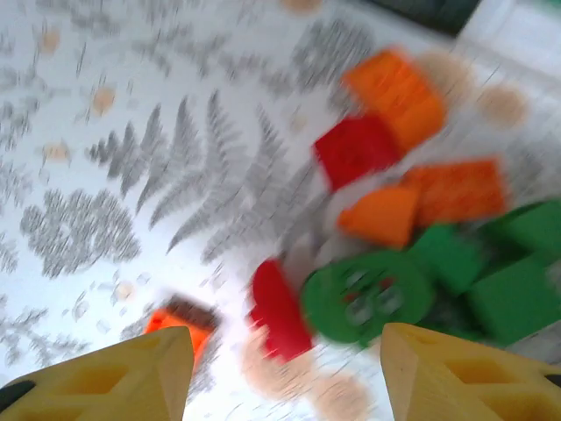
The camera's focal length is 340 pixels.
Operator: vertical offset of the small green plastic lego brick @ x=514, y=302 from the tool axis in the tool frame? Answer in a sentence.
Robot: In the gripper's frame, the vertical correction needed to align with the small green plastic lego brick @ x=514, y=302 is 3.6 cm down.
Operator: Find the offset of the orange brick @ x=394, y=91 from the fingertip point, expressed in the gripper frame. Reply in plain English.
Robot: Looks like 6.3 cm to the right, 5.1 cm up and 13.2 cm forward.
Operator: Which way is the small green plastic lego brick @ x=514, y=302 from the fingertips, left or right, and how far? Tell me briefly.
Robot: 10.9 cm to the right or so.
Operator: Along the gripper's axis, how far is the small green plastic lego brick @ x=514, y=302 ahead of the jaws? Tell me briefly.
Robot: Roughly 5.7 cm.
